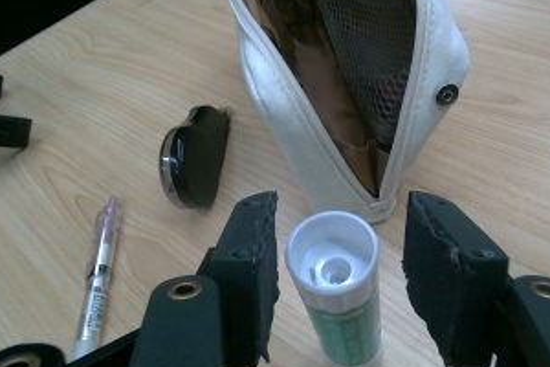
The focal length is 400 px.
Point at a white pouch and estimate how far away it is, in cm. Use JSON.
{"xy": [354, 52], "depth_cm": 22.4}
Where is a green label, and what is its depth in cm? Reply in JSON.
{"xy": [349, 331], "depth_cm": 12.2}
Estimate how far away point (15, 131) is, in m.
0.30
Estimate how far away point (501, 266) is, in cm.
7.1
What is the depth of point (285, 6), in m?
0.33
